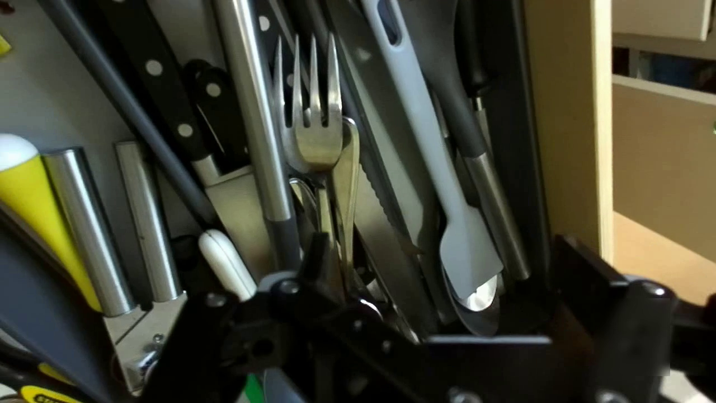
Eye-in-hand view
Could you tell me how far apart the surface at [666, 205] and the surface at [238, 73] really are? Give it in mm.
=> 825 millimeters.
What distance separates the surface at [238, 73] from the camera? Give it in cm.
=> 20.8 centimeters.
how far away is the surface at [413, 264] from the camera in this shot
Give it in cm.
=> 35.0 centimeters.
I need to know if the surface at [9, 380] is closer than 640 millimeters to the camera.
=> Yes.
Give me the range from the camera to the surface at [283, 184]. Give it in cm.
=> 23.6 centimeters.
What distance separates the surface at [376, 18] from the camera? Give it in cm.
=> 22.6 centimeters.
